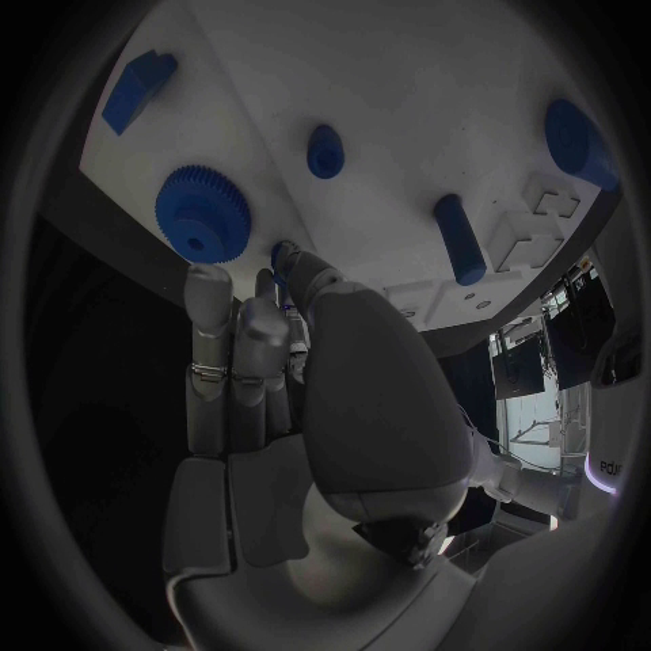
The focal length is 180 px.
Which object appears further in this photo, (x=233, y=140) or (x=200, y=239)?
(x=200, y=239)

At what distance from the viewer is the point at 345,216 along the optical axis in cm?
9.5

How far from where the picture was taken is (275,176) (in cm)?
8.3

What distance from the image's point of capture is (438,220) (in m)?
0.080

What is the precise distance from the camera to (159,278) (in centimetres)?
15.2

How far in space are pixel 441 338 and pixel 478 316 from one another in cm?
12.7

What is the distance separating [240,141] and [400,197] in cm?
8.2

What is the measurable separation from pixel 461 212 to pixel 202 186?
13.3 cm

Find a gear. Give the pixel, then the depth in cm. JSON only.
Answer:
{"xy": [198, 210], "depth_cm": 7.7}

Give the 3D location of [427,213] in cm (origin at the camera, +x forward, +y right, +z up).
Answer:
(8.6, 6.1, 5.0)

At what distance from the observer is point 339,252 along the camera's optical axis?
0.405 feet

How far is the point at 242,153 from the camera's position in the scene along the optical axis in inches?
2.76

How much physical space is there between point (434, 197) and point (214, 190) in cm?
11.4

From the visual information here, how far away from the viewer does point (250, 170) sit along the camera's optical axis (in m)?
0.078

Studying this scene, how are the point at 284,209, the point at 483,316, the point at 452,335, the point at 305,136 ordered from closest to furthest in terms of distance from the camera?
the point at 305,136, the point at 284,209, the point at 483,316, the point at 452,335

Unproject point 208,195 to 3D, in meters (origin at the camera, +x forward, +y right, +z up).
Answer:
(0.075, -0.059, 0.054)

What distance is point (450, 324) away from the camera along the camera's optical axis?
0.925 ft

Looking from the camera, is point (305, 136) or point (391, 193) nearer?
point (305, 136)
